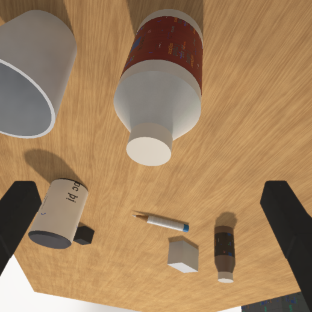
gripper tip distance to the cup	21.8 centimeters
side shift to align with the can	left 16.8 centimeters
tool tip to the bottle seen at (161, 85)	8.2 centimeters
